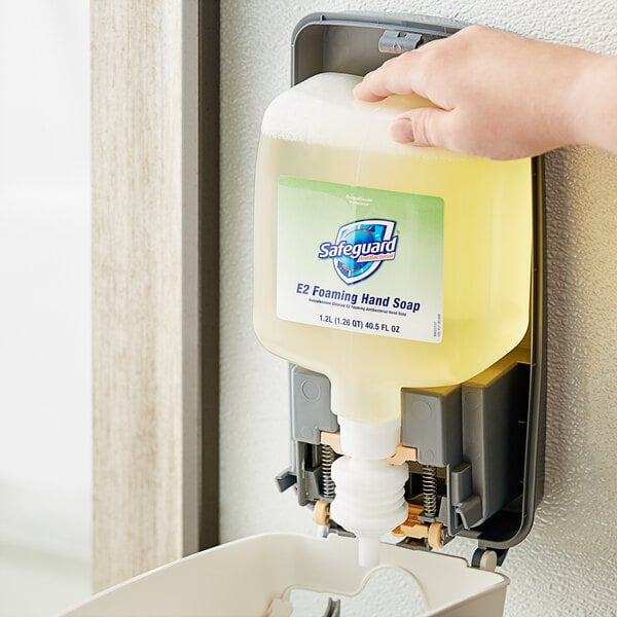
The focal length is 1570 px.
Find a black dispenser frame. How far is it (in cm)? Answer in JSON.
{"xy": [363, 58], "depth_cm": 83.0}
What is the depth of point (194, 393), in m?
0.940
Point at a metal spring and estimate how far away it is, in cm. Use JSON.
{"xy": [327, 472], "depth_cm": 83.6}
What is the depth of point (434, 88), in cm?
73.7
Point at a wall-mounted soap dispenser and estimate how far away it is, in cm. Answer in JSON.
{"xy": [398, 305], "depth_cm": 76.0}
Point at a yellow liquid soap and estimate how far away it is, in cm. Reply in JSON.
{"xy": [399, 261], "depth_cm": 75.5}
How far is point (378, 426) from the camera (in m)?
0.779
